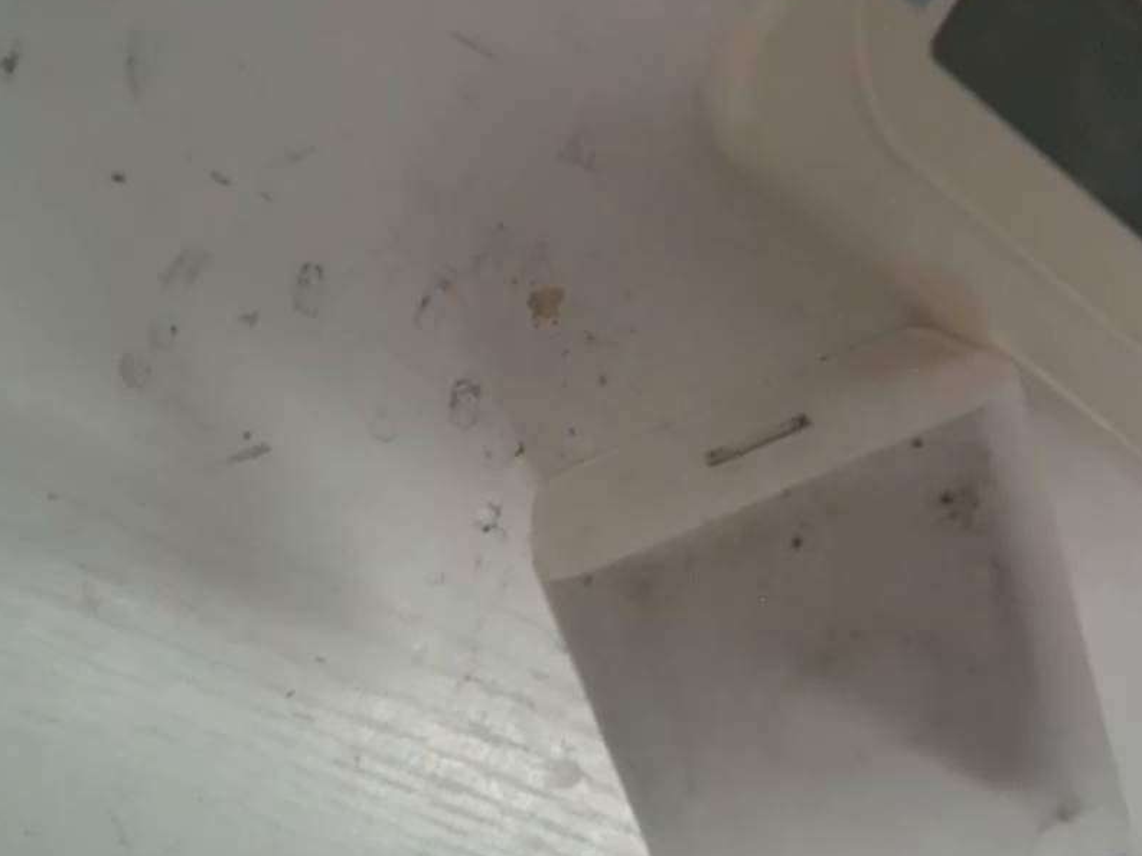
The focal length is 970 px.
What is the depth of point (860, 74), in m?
0.100
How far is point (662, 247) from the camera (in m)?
0.120
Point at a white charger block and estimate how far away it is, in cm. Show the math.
Location: (802, 571)
Edges: (616, 763), (1068, 583)
Size in the image = sqrt((1068 - 616)**2 + (763 - 583)**2) = 487 px
Real size ~ 5.2 cm
Depth = focal length * real size / size in the image = 970 * 5.2 / 487 = 10.4 cm
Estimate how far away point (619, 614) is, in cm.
9.9
